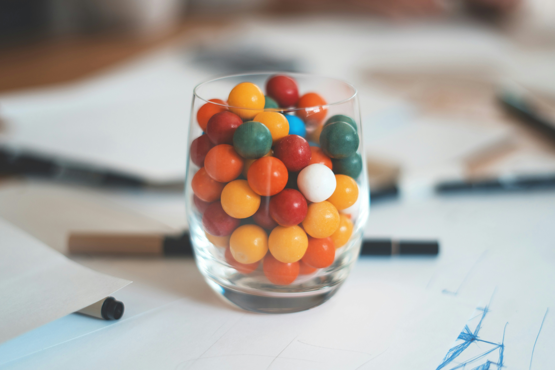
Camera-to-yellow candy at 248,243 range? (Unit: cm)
approx. 23.8cm

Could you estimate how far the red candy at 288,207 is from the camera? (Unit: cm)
approx. 23.3cm

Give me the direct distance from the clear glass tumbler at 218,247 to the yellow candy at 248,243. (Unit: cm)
approx. 1.8cm

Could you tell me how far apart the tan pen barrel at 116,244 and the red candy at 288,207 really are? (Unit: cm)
approx. 11.0cm

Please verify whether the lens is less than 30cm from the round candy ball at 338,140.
yes

